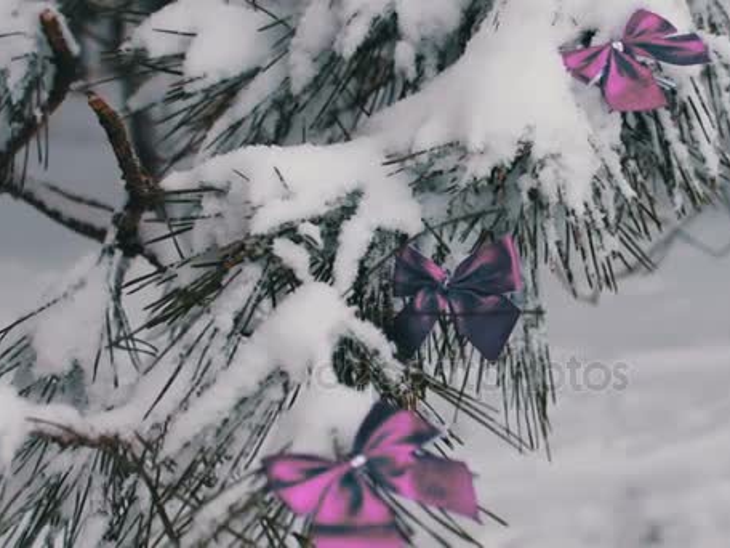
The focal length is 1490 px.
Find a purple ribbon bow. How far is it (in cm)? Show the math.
Location: (629, 64)
Edge pixels: (581, 80), (701, 39)
Span in the image = sqrt((701 - 581)**2 + (80 - 39)**2) = 127 px
True span ~ 7.0 cm
Depth = focal length * true span / span in the image = 1490 * 7.0 / 127 = 82.1 cm
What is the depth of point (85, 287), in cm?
88.0
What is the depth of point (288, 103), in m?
0.91
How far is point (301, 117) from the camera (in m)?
0.93
